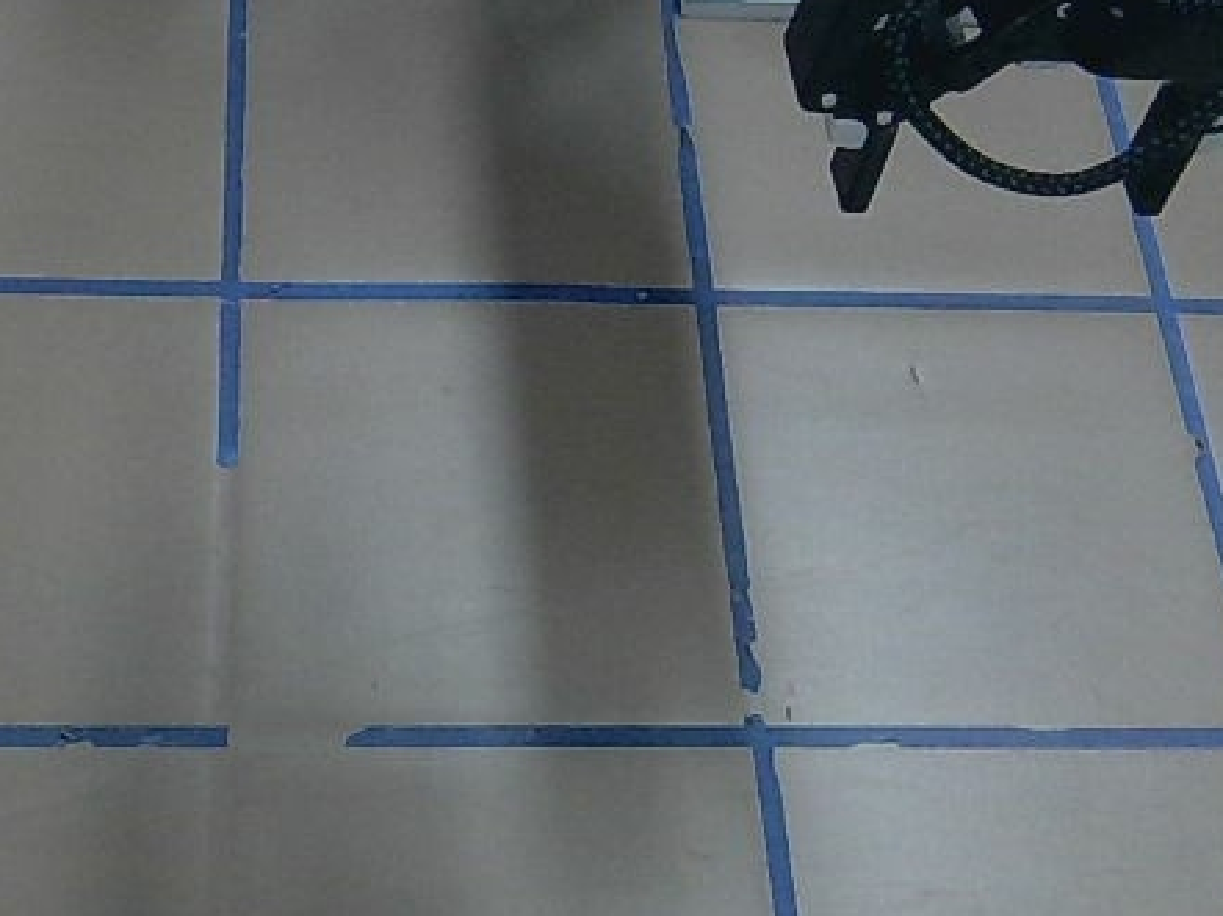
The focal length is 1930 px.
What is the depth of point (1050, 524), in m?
0.922
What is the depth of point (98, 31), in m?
1.043
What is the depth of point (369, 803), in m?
0.837
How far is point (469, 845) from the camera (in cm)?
83.0
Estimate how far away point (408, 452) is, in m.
0.927
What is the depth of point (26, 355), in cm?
94.5
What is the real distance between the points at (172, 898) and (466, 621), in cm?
18.2
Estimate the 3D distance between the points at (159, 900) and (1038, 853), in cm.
38.2
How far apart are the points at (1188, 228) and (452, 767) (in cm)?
50.0
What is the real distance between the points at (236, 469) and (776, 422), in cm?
26.5
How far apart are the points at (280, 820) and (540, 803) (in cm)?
11.4
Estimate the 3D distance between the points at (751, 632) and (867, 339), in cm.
18.0
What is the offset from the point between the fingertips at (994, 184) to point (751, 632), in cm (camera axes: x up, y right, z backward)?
-16.6, -1.9, -29.3
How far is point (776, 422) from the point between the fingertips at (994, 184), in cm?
35.6
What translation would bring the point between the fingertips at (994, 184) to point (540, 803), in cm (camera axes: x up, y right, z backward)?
-23.7, -12.0, -24.5
